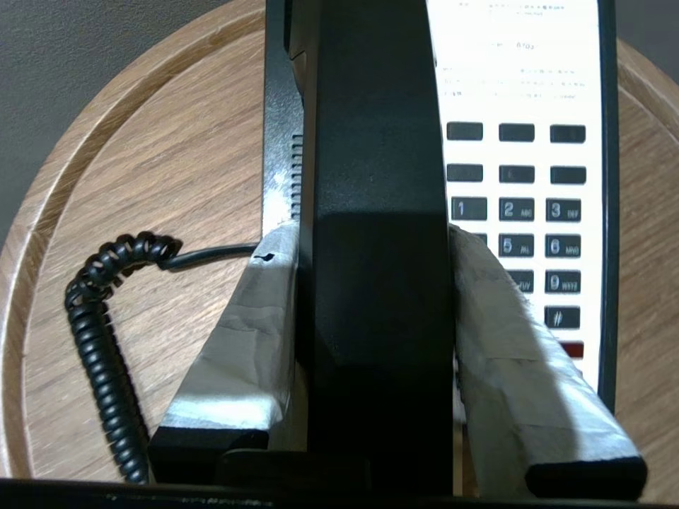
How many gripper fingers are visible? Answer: Two
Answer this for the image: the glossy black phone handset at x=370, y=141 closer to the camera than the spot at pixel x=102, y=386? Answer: yes
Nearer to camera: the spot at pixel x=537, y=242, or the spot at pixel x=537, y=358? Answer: the spot at pixel x=537, y=358
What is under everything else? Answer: A round wooden surface is under the telephone and its cord.
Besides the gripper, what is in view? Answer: Desk telephone with black handset, coiled black cord, round wooden surface
